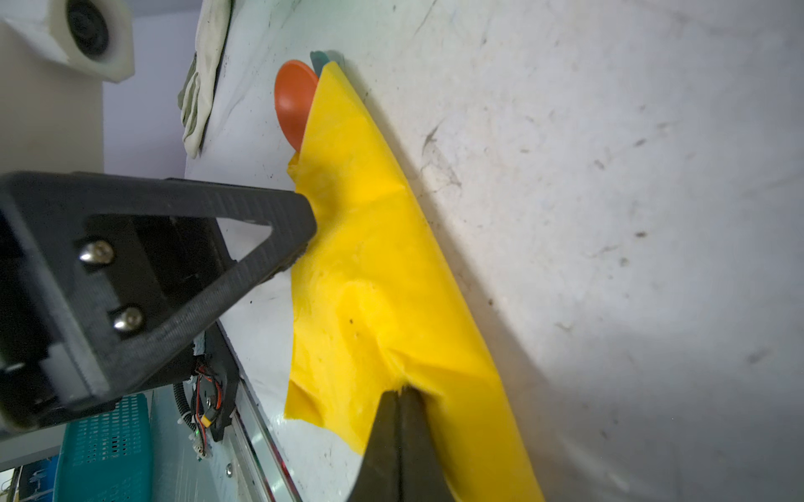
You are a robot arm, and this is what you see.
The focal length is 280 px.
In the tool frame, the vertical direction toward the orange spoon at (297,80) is up.
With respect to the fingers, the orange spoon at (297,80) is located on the left.
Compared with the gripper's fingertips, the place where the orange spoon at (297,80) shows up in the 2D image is higher.
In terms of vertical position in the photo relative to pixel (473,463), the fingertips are further up.
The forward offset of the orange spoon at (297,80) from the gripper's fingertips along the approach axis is 4.0 inches.
